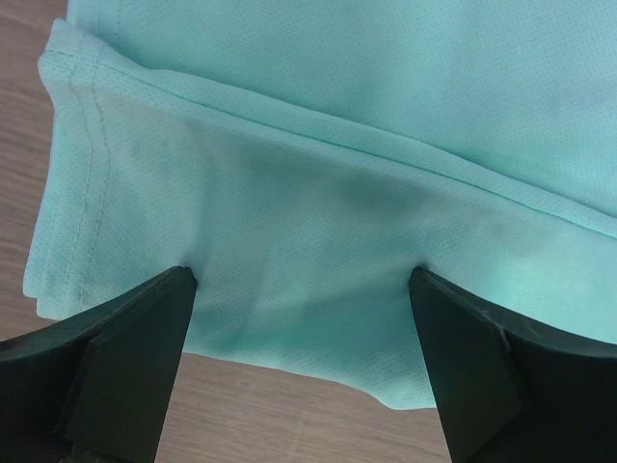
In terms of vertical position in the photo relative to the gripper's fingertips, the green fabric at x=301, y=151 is further up.
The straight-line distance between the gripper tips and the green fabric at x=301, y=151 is 5 cm.
